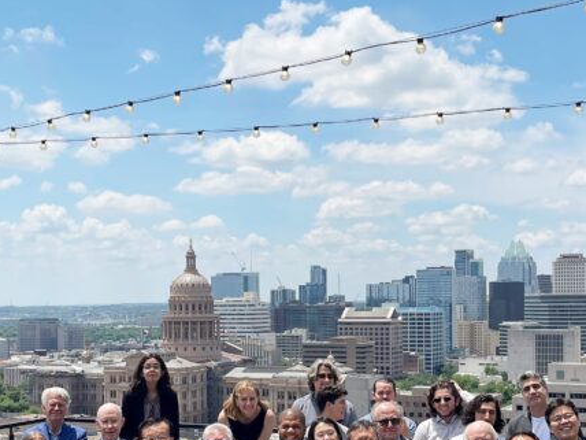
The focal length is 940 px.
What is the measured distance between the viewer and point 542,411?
5.20 m

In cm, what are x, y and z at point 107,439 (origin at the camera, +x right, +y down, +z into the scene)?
(-103, 122, 505)

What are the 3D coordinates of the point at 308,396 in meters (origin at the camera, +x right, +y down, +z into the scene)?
(0.09, 1.05, 5.50)

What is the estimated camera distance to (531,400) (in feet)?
17.1

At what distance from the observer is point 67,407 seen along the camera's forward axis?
5.24m

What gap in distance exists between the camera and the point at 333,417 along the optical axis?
5158 millimetres

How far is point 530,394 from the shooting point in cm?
521

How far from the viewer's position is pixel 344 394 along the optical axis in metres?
5.17

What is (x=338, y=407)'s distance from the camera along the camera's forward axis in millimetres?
5153

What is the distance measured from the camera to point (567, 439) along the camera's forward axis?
15.7ft

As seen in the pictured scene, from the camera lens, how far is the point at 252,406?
16.6ft

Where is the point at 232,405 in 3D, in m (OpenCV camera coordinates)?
(-0.33, 1.01, 5.03)
